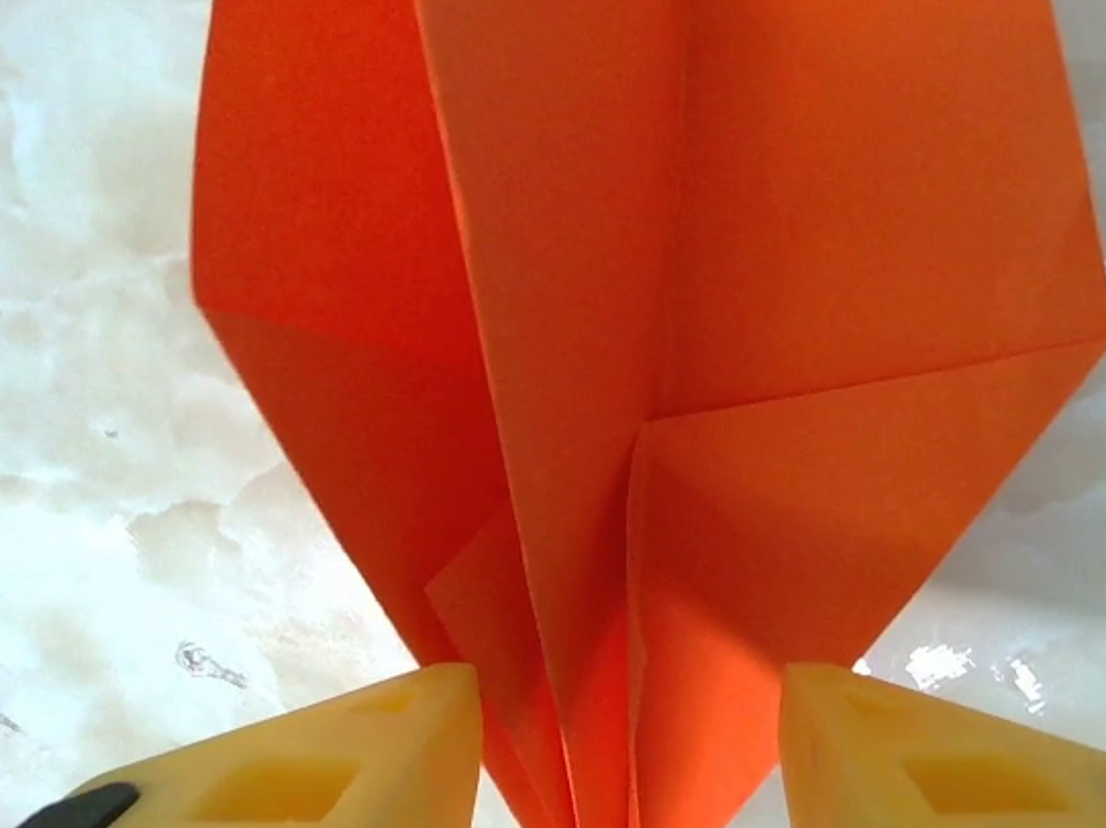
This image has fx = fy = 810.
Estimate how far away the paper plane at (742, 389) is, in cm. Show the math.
Physical size ≈ 9.8 cm
Endpoints: (249, 389), (1076, 389)
Size in pixels = 1076 − 249 = 827 px
Depth = focal length × physical size ÷ size in pixels = 810 × 9.8 ÷ 827 = 9.6 cm
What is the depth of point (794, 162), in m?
0.099
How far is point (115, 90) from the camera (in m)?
0.117
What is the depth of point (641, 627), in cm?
10.7
